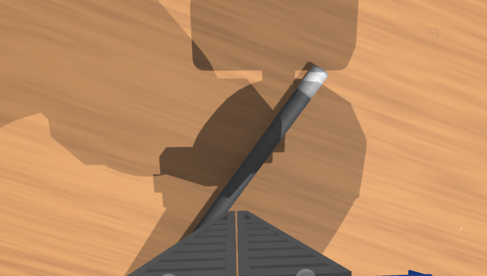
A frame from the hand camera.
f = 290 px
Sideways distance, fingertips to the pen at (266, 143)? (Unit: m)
About 0.015 m to the right.
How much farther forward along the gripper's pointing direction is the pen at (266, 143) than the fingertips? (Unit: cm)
2.3 cm.
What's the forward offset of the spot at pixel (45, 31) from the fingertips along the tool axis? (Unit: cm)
About 3.2 cm along the axis.
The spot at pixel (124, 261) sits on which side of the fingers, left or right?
Left, judging by the image.
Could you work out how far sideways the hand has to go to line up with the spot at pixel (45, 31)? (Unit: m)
I'd say 0.088 m to the left.
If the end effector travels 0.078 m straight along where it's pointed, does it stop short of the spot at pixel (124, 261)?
No.
